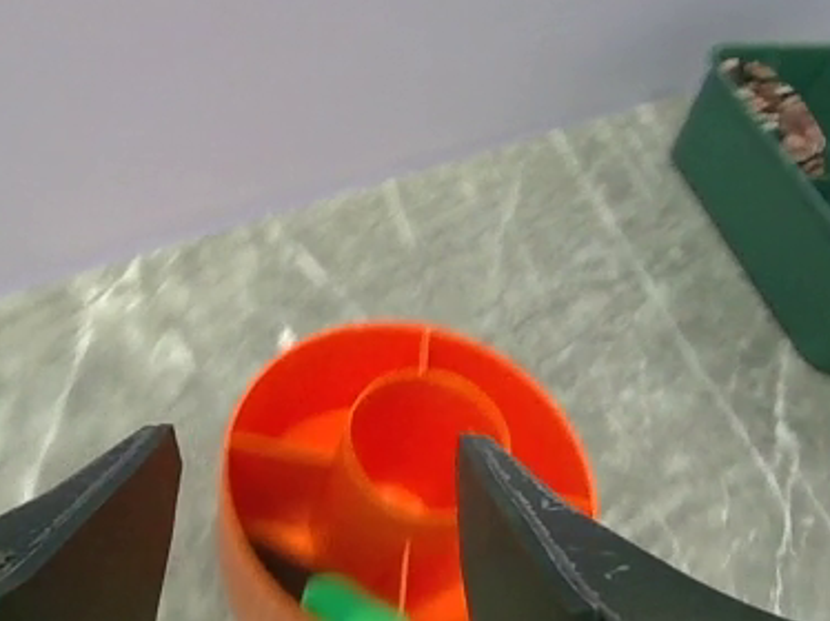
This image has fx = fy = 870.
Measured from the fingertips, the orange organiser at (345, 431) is 17 cm away.
